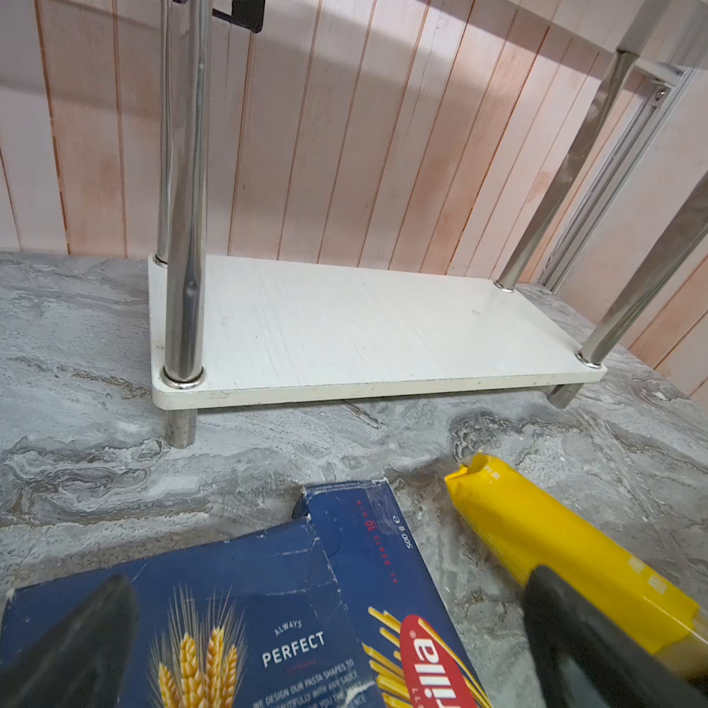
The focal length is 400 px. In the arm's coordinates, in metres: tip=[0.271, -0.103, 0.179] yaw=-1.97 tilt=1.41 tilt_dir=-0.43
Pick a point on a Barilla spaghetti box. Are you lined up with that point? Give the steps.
Barilla spaghetti box: pixel (412, 652)
Going straight down, the gripper lands: below the image
Error right in the image ~ 0.075 m
Error up in the image ~ 0.037 m
Image right, in the arm's axes = (cos(yaw), sin(yaw)) = (cos(-1.97), sin(-1.97)) = (-0.389, -0.921)
Image up, in the arm's axes = (-sin(yaw), cos(yaw)) = (0.921, -0.389)
Move = error right * image right + error up * image up = 0.075 * (-0.389, -0.921) + 0.037 * (0.921, -0.389) = (0.005, -0.083) m
Goal = tip + move = (0.271, -0.103) + (0.005, -0.083) = (0.276, -0.186) m
Distance to move = sqrt(0.005**2 + (-0.083)**2) = 0.083 m
Lined up (within 0.02 m)? 0.083 >= 0.02, so no
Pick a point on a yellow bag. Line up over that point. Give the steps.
Yellow bag: pixel (526, 527)
Going straight down, the gripper lands: below the image
Error right in the image ~ 0.163 m
Error up in the image ~ 0.109 m
Image right, in the arm's axes = (cos(yaw), sin(yaw)) = (cos(-1.97), sin(-1.97)) = (-0.389, -0.921)
Image up, in the arm's axes = (-sin(yaw), cos(yaw)) = (0.921, -0.389)
Move = error right * image right + error up * image up = 0.163 * (-0.389, -0.921) + 0.109 * (0.921, -0.389) = (0.037, -0.193) m
Goal = tip + move = (0.271, -0.103) + (0.037, -0.193) = (0.308, -0.296) m
Distance to move = sqrt(0.037**2 + (-0.193)**2) = 0.197 m
Lined up before moving (within 0.02 m)? 0.197 >= 0.02, so no
